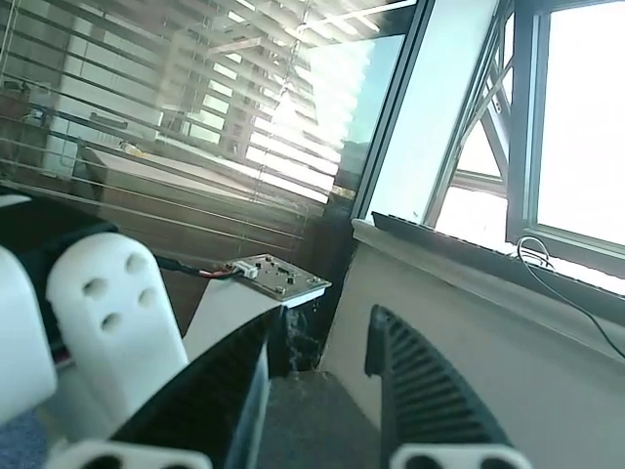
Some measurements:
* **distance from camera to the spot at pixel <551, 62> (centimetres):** 81.8
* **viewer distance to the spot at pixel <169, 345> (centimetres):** 12.1
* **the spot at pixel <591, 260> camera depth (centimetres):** 80.9
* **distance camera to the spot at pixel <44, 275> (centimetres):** 9.7
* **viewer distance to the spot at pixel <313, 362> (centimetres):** 77.4
